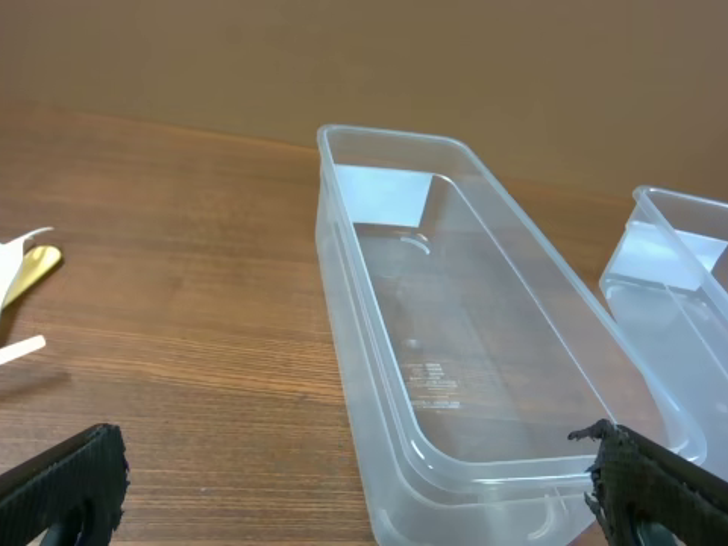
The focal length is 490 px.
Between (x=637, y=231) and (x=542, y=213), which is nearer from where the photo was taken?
(x=637, y=231)

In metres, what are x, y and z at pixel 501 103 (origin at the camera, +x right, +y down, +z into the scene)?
(0.162, -0.199, 0.579)

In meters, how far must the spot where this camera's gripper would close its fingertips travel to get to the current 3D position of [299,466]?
0.19

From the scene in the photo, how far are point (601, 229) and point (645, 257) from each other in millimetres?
128

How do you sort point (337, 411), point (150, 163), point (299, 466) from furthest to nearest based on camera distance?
point (150, 163) → point (337, 411) → point (299, 466)

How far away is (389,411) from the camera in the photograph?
201mm

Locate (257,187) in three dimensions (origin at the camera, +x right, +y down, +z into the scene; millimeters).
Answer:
(-108, -87, 500)

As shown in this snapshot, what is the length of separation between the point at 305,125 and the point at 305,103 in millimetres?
26

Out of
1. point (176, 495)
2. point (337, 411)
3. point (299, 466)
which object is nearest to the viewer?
point (176, 495)

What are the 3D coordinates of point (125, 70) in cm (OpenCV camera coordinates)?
(-26.7, -22.7, 54.7)

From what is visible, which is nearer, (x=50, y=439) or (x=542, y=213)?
(x=50, y=439)

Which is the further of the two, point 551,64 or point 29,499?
point 551,64

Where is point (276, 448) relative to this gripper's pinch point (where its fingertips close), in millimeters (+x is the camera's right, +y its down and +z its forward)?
(-47, 63, 177)

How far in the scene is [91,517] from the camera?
0.08 meters

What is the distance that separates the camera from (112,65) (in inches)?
21.43

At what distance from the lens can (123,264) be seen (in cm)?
36.9

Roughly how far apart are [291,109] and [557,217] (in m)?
0.34

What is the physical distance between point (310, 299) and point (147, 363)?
124 millimetres

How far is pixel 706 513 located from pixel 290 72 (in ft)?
1.86

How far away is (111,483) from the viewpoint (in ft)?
0.29

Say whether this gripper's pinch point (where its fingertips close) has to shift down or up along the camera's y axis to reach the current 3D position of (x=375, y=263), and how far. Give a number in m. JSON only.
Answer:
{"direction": "up", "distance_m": 0.043}

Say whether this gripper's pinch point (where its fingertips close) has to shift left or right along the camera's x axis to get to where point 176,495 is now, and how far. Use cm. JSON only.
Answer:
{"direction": "left", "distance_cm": 9.1}

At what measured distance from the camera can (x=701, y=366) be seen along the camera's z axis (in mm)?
383

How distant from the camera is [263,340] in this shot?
334 mm

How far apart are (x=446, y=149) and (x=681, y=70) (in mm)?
343

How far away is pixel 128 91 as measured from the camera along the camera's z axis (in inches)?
22.14

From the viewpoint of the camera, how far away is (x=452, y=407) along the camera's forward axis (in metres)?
0.32
